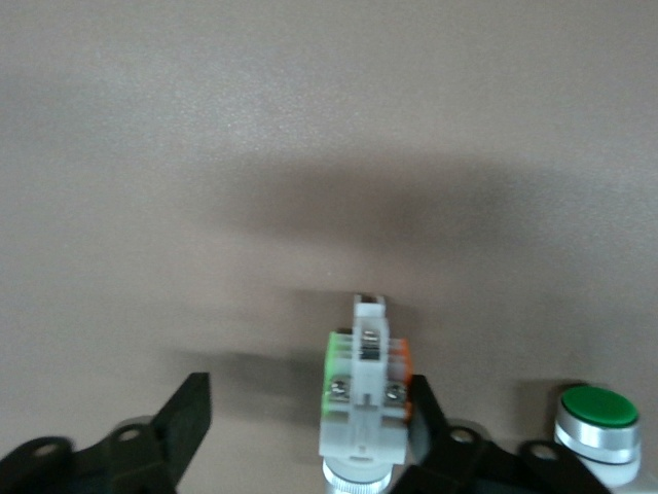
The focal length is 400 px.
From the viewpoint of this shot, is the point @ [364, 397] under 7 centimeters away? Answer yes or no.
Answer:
No.
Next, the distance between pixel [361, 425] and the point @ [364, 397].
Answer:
1.0 centimeters.
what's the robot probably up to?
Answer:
Probably picking or placing push-button switch parts.
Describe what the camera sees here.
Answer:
A plain greyish-beige surface fills most of the view, with soft shadows across it. Near the bottom, between the gripper fingers, is a white plastic part with metal screws and green and orange sides. At the lower right there's a round part with a green cap and a silver metal ring.
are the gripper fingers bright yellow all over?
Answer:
No, the fingers are black.
